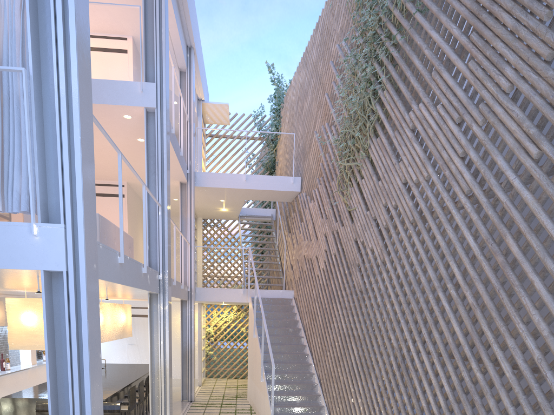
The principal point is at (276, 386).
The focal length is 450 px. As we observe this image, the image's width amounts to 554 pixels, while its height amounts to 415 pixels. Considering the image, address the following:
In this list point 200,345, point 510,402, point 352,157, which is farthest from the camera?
point 200,345

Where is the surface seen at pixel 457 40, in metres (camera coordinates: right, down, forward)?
(0.87, -1.66, 2.13)

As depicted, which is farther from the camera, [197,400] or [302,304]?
[197,400]

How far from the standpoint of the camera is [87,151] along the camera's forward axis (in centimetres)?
164

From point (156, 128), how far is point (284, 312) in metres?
2.50

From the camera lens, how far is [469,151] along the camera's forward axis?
2.03 m

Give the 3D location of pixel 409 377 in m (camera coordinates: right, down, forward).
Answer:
(0.79, -0.05, 2.64)

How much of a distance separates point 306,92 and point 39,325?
13.2 feet

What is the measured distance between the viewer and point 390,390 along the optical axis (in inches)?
113

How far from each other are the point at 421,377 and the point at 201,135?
17.5 ft

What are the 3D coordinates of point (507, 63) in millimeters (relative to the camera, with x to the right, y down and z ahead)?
(938, -1314, 1810)

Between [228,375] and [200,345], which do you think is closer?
[200,345]

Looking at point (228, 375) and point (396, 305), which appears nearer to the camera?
point (396, 305)

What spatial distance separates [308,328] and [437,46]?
279 centimetres

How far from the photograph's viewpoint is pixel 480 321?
1.96m

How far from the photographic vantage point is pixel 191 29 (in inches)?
179

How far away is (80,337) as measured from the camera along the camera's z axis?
66.7 inches

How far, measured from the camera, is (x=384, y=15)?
9.60 ft

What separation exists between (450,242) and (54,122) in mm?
1851

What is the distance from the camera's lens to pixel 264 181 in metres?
5.29

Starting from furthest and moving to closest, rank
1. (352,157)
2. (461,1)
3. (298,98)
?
(298,98) → (352,157) → (461,1)

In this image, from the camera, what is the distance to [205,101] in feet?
19.9

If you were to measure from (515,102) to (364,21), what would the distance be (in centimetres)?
208
